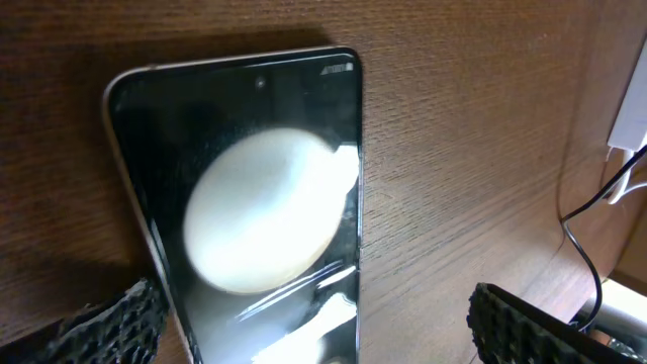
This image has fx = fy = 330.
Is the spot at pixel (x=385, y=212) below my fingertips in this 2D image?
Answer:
no
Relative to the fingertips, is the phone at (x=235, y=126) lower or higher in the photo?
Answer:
higher
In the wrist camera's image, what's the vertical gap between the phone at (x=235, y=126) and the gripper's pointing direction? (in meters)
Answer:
0.047 up
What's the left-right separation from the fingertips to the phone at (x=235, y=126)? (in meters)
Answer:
0.023 to the left
